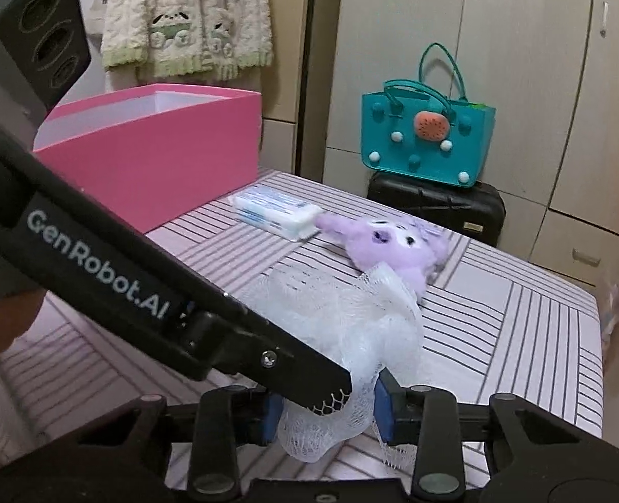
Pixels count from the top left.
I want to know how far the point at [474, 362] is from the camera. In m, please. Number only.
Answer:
0.220
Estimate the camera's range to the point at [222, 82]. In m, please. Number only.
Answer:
1.154
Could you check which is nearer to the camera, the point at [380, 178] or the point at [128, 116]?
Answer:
point at [128, 116]
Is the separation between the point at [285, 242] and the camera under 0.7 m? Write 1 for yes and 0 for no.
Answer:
1
